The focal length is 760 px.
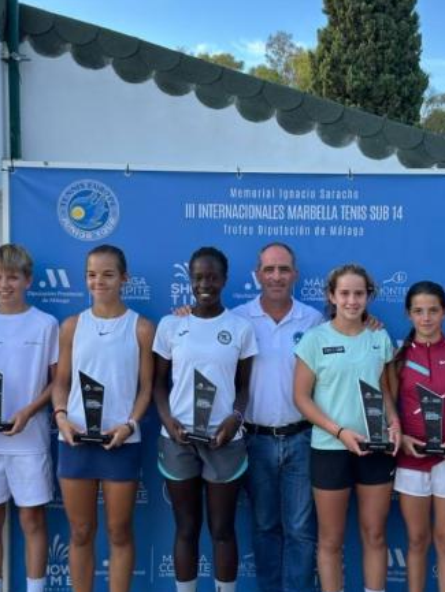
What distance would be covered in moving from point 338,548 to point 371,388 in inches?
28.3

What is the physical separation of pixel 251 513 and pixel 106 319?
1.07 m

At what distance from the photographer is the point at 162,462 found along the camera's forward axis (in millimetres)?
3199

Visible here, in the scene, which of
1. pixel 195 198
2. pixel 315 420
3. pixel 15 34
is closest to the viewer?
pixel 315 420

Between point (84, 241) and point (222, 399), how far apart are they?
3.55 ft

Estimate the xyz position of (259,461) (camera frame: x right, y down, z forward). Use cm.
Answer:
(16, 71, 324)

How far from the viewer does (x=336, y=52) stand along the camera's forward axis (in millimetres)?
20937

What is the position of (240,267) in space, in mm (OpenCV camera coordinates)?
(87, -135, 3615)

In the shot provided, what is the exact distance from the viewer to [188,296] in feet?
11.9

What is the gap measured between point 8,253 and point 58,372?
56cm

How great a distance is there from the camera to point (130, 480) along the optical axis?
10.7ft

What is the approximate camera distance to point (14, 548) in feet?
12.1

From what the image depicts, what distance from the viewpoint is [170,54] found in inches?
170

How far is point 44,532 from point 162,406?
0.84 m

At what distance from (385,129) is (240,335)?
1.80 m

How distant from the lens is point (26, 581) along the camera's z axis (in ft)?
11.9

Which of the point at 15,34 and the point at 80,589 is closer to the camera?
the point at 80,589

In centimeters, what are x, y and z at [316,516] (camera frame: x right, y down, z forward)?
(41, 95, 326)

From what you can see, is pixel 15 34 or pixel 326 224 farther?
pixel 15 34

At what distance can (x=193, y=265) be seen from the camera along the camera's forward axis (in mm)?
3152

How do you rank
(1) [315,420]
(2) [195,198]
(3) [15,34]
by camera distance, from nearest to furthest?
(1) [315,420], (2) [195,198], (3) [15,34]

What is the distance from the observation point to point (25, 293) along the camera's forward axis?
141 inches

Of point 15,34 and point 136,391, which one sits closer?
point 136,391
